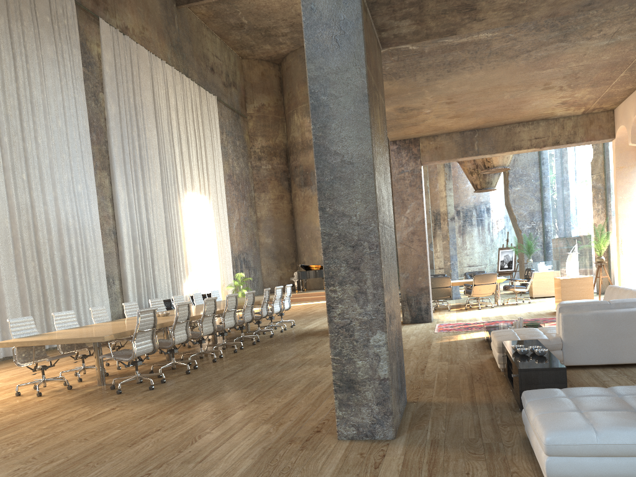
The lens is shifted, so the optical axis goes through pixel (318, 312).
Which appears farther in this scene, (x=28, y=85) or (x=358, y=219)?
(x=28, y=85)

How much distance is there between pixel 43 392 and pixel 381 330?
5.37 metres

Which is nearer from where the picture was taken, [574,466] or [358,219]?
[574,466]

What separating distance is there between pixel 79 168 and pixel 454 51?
10.4m

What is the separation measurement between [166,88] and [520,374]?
17.3 meters

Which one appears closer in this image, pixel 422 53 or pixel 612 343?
pixel 612 343

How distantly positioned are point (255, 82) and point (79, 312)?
1716 cm

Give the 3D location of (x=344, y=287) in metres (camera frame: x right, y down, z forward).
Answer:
(0.20, -0.19, 4.10)

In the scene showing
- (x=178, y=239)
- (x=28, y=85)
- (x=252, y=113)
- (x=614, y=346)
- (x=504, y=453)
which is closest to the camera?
(x=504, y=453)

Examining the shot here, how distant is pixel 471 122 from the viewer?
10340mm

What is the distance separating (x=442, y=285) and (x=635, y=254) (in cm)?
425

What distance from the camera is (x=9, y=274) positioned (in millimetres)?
11334

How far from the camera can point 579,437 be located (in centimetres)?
289

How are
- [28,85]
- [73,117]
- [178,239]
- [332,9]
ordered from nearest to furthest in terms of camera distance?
[332,9] < [28,85] < [73,117] < [178,239]

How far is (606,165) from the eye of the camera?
816 inches

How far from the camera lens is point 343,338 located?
13.6 feet

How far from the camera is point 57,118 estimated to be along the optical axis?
13058mm

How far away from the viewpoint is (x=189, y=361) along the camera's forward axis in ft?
26.5

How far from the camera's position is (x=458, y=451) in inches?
147

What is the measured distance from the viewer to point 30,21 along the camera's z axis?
12.4m

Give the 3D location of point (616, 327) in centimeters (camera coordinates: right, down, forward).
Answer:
(318, 16, 581)

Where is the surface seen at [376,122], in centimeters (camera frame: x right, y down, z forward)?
(45, -147, 423)

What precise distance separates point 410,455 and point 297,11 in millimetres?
22135
